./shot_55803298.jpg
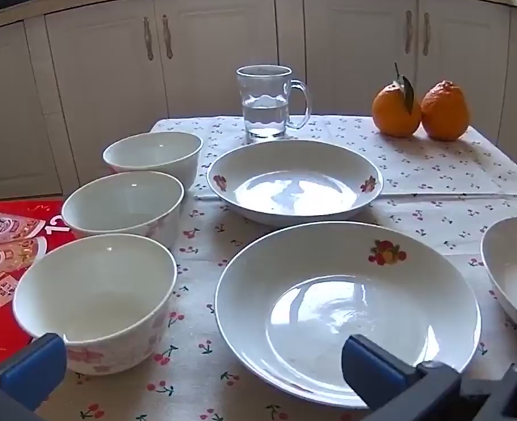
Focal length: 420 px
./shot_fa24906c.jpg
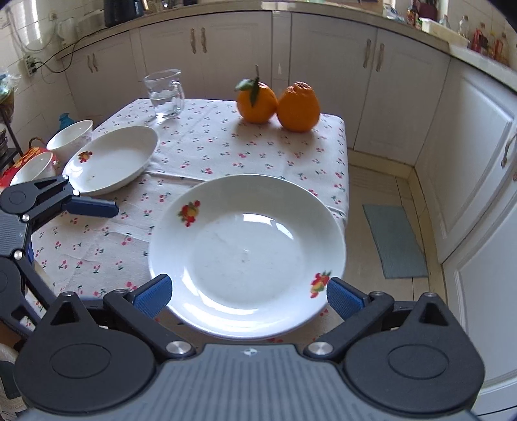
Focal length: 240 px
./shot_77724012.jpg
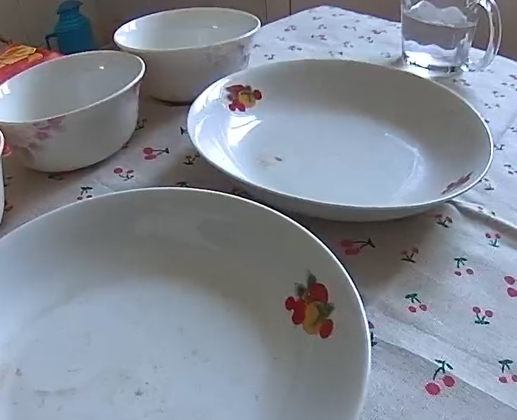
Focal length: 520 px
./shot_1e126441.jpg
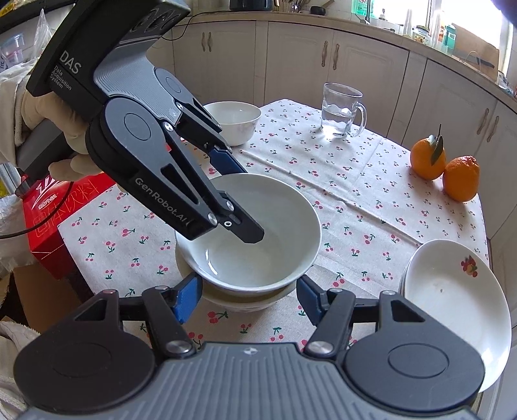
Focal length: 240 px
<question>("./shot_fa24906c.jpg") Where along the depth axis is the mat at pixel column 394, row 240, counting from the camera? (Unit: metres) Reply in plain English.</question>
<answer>Approximately 0.923 meters.</answer>
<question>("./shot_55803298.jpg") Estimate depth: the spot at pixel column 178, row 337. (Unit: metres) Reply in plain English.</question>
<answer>Roughly 0.284 meters from the viewpoint.</answer>
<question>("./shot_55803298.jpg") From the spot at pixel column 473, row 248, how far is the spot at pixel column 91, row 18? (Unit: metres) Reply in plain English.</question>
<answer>My estimate is 1.282 meters.</answer>
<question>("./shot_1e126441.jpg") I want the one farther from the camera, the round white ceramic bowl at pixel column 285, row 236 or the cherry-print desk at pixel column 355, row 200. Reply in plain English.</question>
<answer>That would be the cherry-print desk.</answer>
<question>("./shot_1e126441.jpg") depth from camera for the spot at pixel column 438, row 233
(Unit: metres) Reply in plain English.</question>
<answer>It's roughly 0.285 meters from the lens.</answer>
